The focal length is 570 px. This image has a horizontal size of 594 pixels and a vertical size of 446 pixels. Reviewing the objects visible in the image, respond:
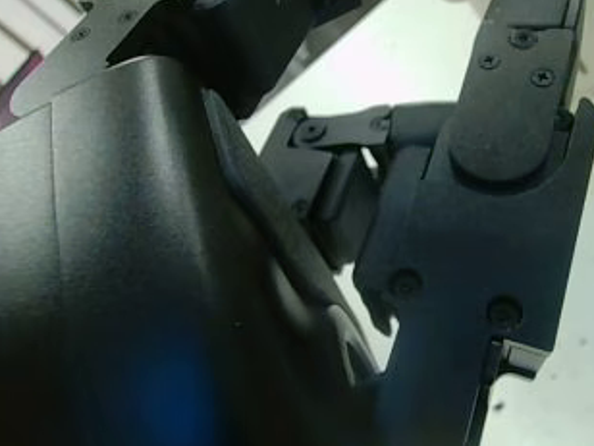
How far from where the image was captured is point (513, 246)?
2.87 inches

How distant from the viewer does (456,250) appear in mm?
75

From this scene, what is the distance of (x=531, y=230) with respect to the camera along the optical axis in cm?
7.3

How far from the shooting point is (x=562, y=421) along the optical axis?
0.562 ft

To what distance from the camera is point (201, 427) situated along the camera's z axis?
0.055 meters

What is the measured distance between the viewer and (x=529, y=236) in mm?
73

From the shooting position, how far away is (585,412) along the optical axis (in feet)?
0.549
